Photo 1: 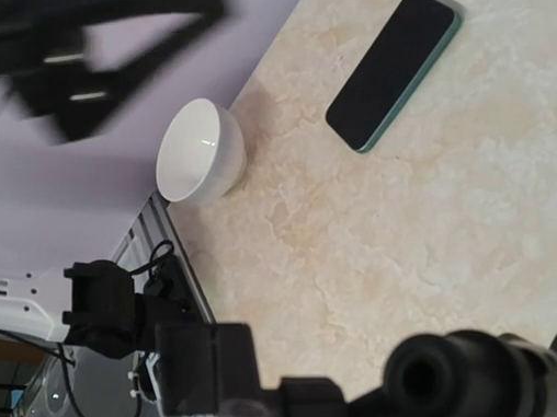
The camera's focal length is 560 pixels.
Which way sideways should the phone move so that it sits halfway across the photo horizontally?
left
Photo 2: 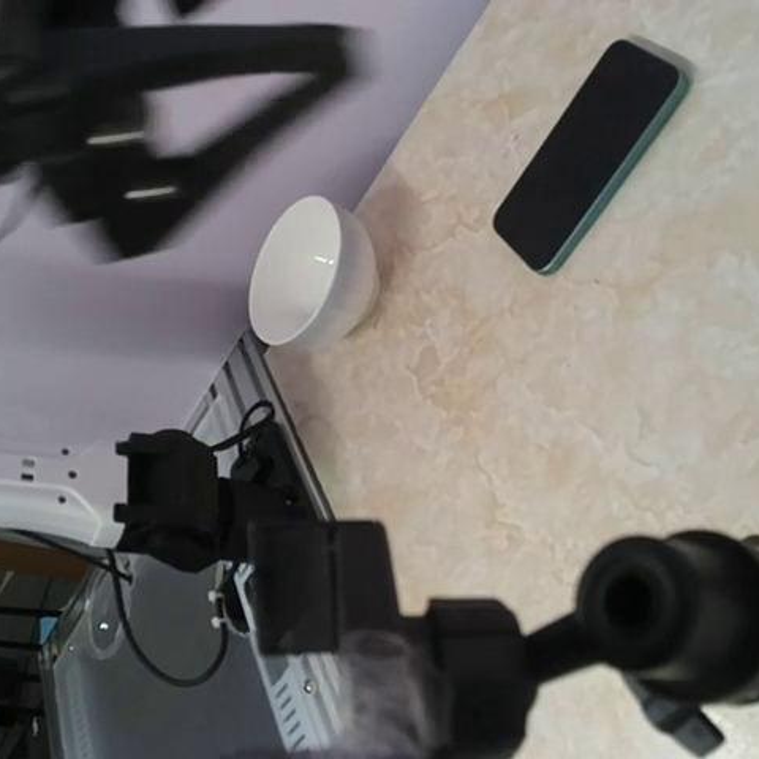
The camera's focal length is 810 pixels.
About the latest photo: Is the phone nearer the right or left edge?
right
